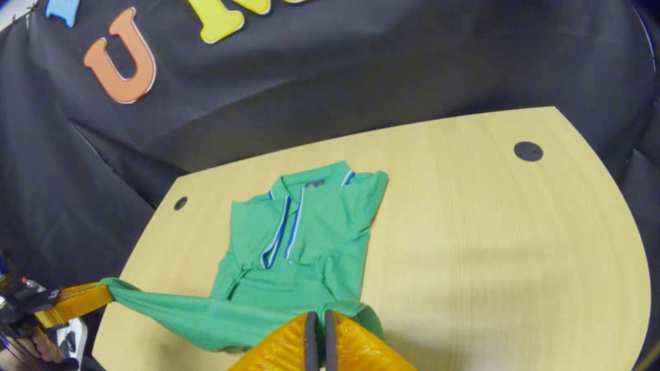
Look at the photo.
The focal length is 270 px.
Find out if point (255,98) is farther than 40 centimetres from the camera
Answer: Yes.
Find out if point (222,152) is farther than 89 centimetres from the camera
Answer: No.
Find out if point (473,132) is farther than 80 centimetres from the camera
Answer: No.
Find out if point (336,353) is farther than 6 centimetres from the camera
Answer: Yes.
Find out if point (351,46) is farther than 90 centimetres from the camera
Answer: No.
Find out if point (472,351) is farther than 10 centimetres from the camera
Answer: Yes.
